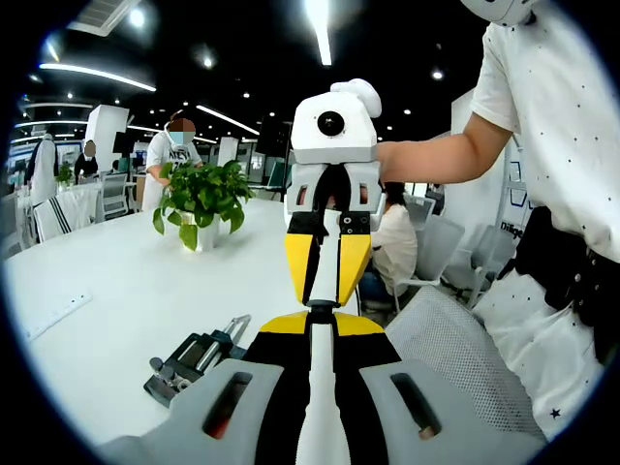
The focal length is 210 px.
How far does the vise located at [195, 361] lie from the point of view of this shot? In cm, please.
around 19.7 cm
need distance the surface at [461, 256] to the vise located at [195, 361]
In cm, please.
around 218.0 cm
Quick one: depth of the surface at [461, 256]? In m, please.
around 1.665 m
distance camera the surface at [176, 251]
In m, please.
around 0.562 m
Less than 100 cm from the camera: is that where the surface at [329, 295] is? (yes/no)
yes
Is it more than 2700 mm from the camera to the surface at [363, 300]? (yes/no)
no
